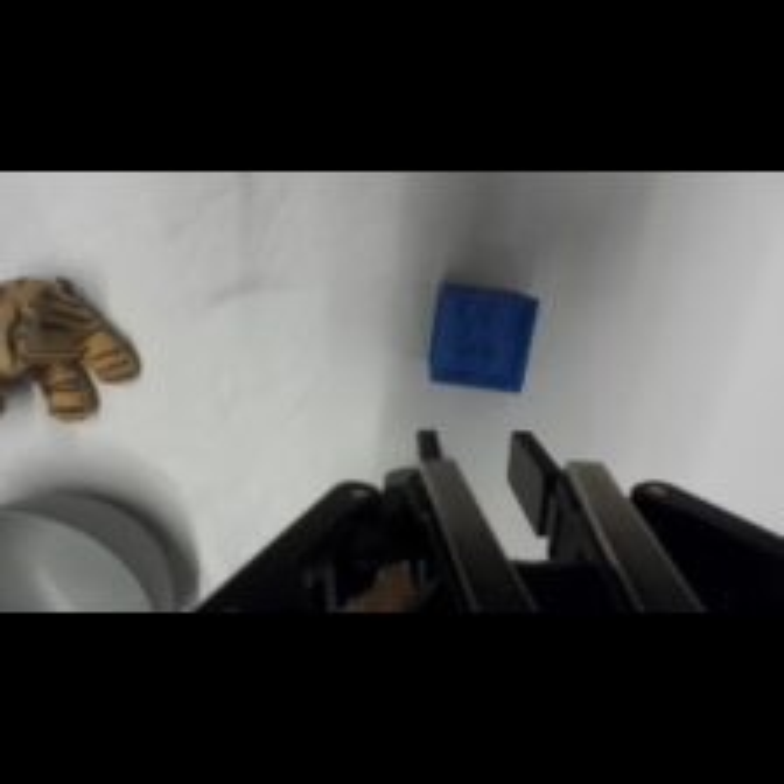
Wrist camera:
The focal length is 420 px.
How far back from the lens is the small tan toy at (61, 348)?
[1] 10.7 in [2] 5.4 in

[1]

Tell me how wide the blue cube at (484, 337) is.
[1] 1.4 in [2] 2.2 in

[2]

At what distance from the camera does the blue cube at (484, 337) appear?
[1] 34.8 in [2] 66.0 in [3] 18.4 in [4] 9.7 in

[4]

